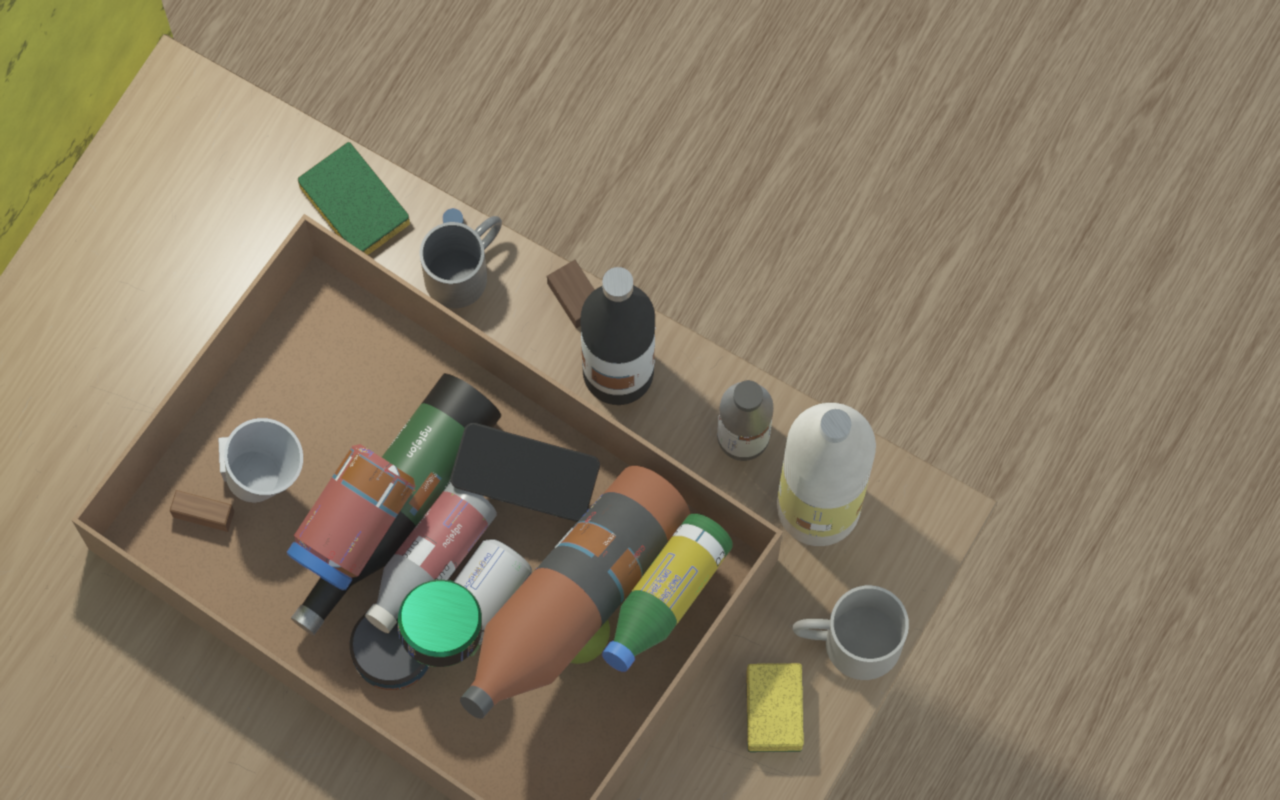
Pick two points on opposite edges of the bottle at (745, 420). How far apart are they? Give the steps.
True size ≈ 5.3 cm
Edges: (719, 417), (771, 423)
Apparent size = √((771 − 719)² + (423 − 417)²) = 52 px
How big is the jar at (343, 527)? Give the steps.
True size ≈ 13.2 cm
Edges: (315, 572), (386, 461)
Apparent size = √((386 − 315)² + (572 − 461)²) = 132 px
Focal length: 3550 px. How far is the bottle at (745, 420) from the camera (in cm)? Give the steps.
Distance = focal length × true size ÷ apparent size = 3550 × 5.3 ÷ 52 = 361.8 cm
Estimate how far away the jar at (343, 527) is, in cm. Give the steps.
Distance = focal length × true size ÷ apparent size = 3550 × 13.2 ÷ 132 = 355.0 cm
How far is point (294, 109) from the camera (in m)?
3.85
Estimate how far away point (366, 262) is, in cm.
368.8
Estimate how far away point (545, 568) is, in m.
3.56
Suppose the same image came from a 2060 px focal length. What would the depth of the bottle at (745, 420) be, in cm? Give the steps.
Distance = focal length × true size ÷ apparent size = 2060 × 5.3 ÷ 52 = 210.0 cm
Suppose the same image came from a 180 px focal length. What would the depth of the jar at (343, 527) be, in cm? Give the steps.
Distance = focal length × true size ÷ apparent size = 180 × 13.2 ÷ 132 = 18.0 cm
